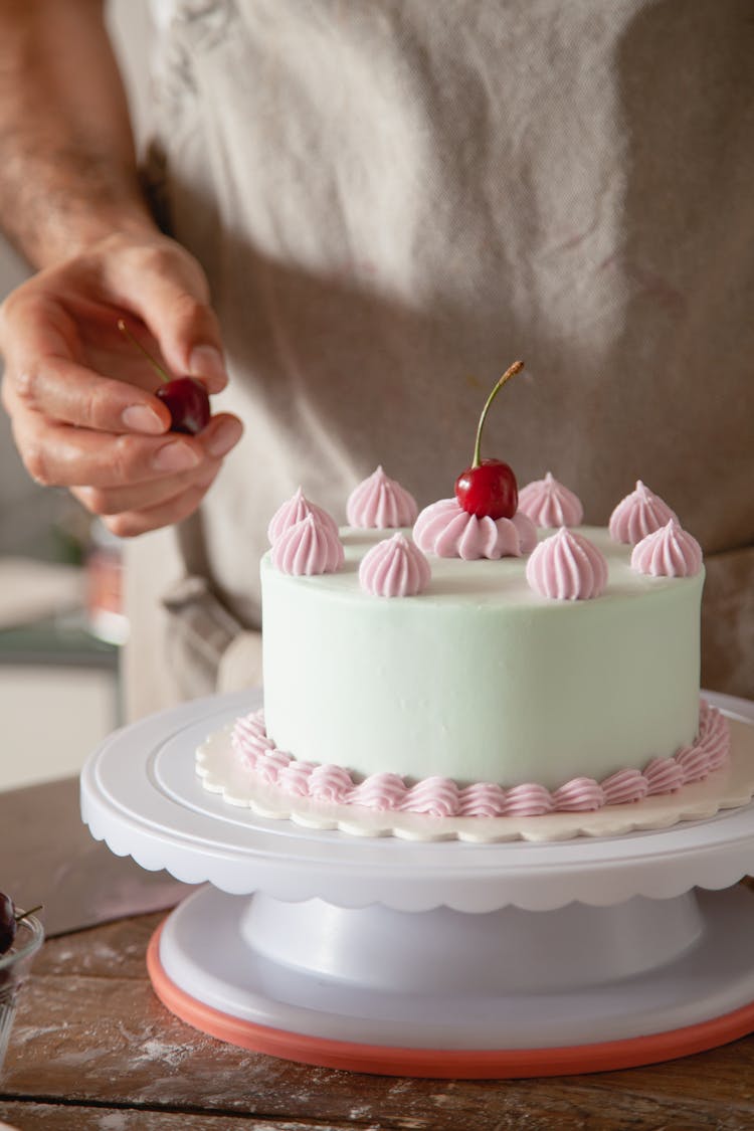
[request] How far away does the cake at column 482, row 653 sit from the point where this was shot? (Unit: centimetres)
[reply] 81.0 cm
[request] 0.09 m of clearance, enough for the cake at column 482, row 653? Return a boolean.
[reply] False
